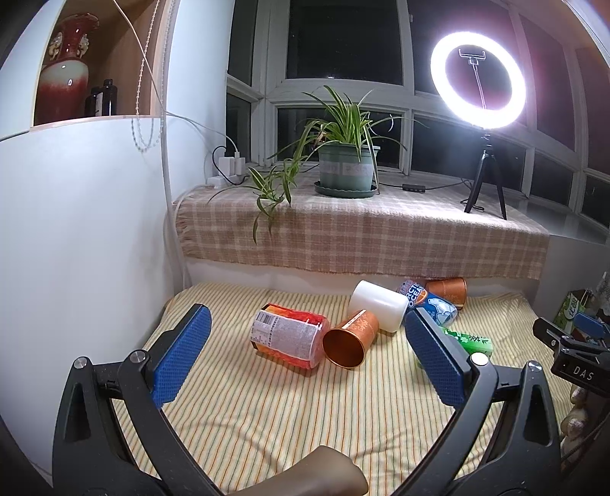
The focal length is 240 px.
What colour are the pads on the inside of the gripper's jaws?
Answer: Blue
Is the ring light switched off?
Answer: No, it's on.
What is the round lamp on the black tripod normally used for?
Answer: Lighting for photos or video
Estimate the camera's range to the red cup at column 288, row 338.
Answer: 11.6 in.
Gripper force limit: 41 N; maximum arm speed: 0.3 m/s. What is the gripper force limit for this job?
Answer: 41 N
